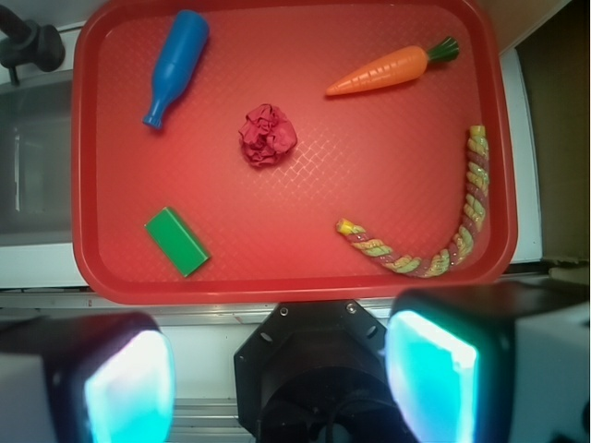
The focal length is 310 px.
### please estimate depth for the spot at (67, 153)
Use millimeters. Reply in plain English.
The distance from the camera to the spot at (67, 153) is 295 mm.

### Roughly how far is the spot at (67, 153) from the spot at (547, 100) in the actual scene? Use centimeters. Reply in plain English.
Taking depth into account, the spot at (67, 153) and the spot at (547, 100) are 47 cm apart.

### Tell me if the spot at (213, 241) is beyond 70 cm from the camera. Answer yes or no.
No

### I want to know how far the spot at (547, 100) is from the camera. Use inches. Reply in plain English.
The estimated depth of the spot at (547, 100) from the camera is 10 in.

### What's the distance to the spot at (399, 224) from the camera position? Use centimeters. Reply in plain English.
Along the camera's viewing axis, the spot at (399, 224) is 28 cm out.

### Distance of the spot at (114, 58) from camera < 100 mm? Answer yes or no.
No

